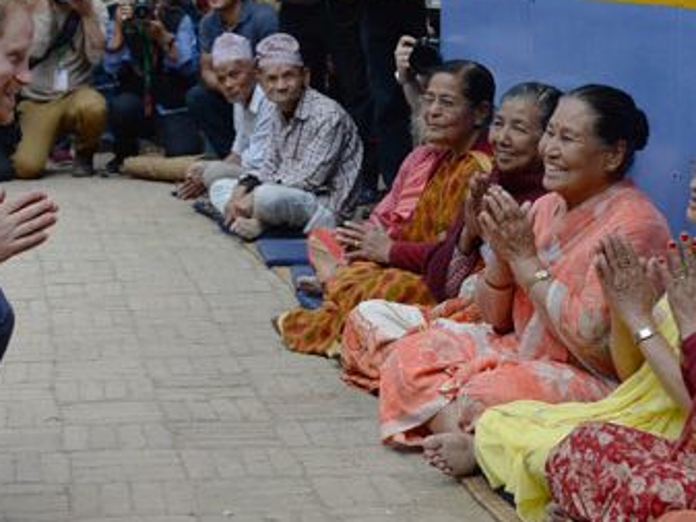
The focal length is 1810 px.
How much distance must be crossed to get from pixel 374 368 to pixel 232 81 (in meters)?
3.54

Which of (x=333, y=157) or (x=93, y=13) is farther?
(x=93, y=13)

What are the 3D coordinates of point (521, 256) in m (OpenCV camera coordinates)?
(0.48, -0.01, 5.05)

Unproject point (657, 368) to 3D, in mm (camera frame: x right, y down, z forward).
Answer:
(726, 251, 4249)

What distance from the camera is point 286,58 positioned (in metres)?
8.31

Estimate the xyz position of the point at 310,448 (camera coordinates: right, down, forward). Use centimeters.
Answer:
(-11, 56, 536)

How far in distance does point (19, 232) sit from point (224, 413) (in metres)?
1.80

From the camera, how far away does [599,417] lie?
458cm

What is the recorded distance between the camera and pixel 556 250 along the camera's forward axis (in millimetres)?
5209

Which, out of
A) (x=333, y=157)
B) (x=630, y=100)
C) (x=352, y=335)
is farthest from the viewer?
(x=333, y=157)

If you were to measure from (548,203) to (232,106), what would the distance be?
5.23 m

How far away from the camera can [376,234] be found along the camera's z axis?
674cm

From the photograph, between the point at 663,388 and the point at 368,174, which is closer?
the point at 663,388

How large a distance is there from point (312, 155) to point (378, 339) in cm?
246

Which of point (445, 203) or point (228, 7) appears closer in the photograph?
point (445, 203)

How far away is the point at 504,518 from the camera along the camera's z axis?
4.64m

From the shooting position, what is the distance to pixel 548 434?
4647mm

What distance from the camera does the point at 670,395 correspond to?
4247mm

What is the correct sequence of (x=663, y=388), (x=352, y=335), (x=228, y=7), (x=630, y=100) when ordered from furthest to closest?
(x=228, y=7), (x=352, y=335), (x=630, y=100), (x=663, y=388)

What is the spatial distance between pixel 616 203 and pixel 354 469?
3.46ft

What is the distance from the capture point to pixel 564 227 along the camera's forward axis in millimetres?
5165

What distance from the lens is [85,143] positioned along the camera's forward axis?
36.5 feet

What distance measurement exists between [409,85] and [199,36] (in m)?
2.95
